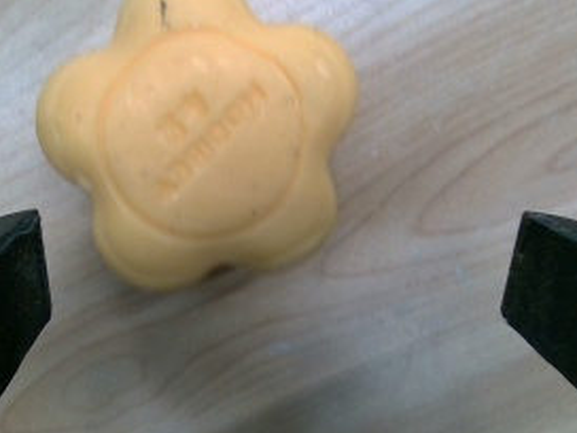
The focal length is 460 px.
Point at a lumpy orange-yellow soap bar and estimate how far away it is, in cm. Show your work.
Pixel: (194, 117)
Opposite edges: (100, 250), (309, 30)
Size in the image = √((309 - 100)² + (250 - 30)²) = 303 px
Real size ≈ 5.8 cm
Distance = focal length × real size / size in the image = 460 × 5.8 / 303 = 8.8 cm
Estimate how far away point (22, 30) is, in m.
0.115
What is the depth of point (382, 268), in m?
0.126
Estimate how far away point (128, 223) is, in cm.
8.4
